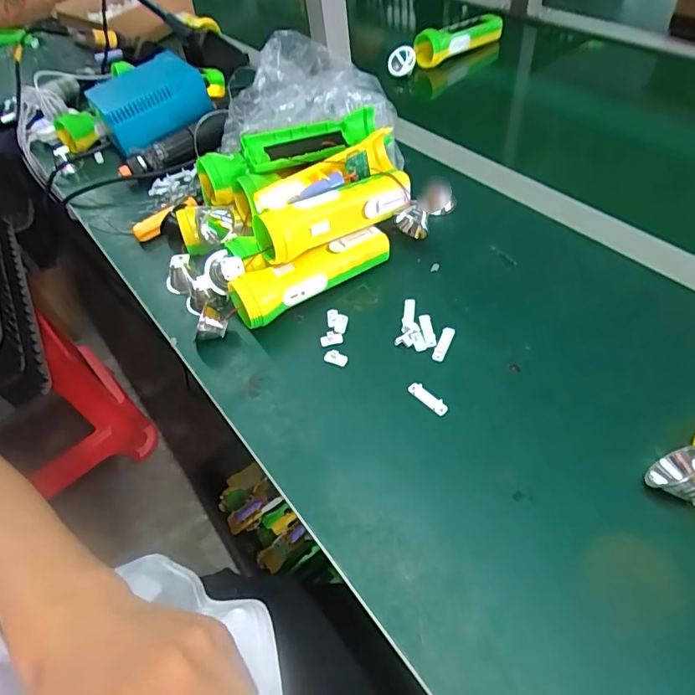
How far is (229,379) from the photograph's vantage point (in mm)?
443

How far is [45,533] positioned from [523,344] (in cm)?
38.3

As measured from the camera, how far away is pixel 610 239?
525 mm

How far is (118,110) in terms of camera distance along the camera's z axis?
0.658 metres

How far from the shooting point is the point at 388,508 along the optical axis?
35.5cm

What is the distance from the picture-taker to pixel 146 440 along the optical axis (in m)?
1.334

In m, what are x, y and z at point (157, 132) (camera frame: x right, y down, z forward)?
(-0.267, -0.301, 0.681)

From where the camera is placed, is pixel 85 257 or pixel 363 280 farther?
pixel 85 257

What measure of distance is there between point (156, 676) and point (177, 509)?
1.110 metres

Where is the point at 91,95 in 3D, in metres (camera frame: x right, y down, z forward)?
(-0.367, -0.363, 0.697)

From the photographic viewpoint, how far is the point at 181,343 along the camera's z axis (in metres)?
0.475

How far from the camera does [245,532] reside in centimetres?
106.6

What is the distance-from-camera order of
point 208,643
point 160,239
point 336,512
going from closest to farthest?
point 208,643
point 336,512
point 160,239

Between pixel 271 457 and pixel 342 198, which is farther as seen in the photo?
pixel 342 198

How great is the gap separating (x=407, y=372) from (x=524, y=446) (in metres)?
0.113

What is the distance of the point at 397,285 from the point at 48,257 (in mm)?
1336

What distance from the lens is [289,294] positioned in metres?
0.456

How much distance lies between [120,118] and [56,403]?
2.349 ft

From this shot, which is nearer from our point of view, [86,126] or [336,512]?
[336,512]

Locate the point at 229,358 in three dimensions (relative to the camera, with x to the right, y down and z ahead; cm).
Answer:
(-11.2, 1.1, 46.1)

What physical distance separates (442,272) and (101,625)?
405mm

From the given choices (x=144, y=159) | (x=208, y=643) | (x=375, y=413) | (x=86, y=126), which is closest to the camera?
(x=208, y=643)

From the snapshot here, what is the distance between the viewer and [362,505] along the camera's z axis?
0.358 metres
